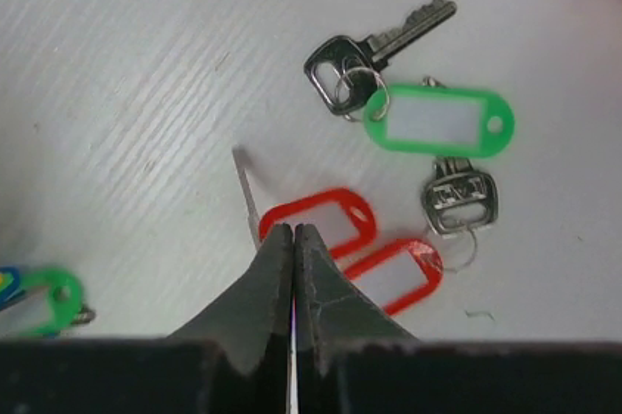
Which direction, left or right, would a camera pan that heads toward the green-tagged key seen at (428, 120)?

right

Scanning sideways across the image, starting from which edge, right or left, would the green-tagged key seen at (428, 120) turn up sooner?

right

